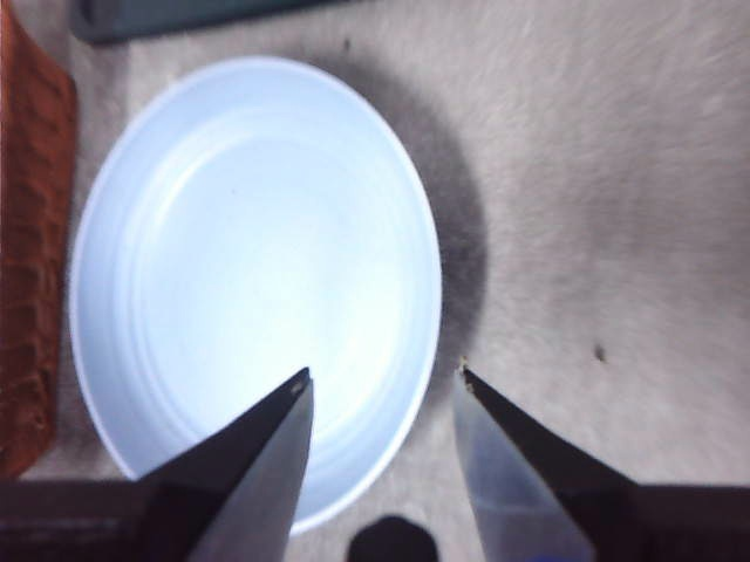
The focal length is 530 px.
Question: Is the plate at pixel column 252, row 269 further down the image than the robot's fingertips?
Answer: no

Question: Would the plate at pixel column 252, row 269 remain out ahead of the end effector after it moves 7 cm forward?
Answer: yes

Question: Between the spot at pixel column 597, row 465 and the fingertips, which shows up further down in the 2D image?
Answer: the spot at pixel column 597, row 465

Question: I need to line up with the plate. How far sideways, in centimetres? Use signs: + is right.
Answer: -6.2

